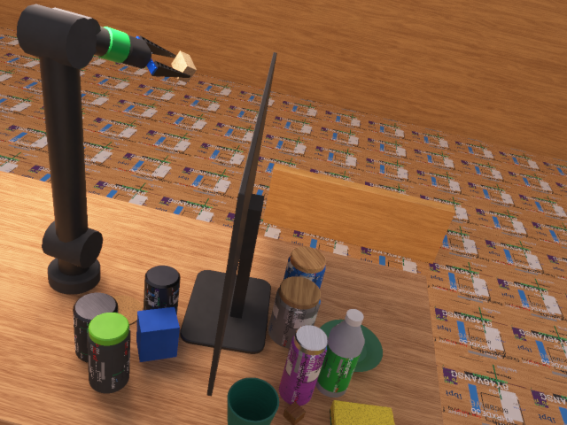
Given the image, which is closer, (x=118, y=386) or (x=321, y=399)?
(x=118, y=386)

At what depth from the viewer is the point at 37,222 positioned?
48.10 inches

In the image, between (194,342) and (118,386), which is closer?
(118,386)

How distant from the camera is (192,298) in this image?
3.575ft

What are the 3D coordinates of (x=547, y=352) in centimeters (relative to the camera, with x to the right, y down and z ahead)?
(113.2, 60.3, 220.5)

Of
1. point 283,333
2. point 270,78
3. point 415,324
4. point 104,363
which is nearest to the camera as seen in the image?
point 104,363

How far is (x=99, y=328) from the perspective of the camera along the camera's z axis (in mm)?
821

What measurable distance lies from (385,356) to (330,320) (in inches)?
5.48

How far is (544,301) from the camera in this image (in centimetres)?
251.1

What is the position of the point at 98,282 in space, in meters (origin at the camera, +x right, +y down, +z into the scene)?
(-0.391, 0.147, 1.086)

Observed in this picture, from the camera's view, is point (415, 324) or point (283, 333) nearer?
point (283, 333)

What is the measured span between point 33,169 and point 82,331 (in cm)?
207.0

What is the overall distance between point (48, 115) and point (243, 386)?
55.2 cm

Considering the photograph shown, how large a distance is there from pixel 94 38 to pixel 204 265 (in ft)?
1.853

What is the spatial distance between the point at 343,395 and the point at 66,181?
64.2 centimetres

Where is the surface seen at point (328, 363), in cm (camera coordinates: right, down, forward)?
(8.0, 27.1, 92.1)

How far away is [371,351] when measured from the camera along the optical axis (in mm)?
1057

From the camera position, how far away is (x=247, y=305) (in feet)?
3.615

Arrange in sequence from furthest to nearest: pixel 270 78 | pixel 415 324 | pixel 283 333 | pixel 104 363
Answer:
pixel 415 324 → pixel 283 333 → pixel 270 78 → pixel 104 363

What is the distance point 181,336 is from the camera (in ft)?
3.289

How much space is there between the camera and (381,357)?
1.041m

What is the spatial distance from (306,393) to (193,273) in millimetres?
406

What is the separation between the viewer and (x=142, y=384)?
0.905 meters
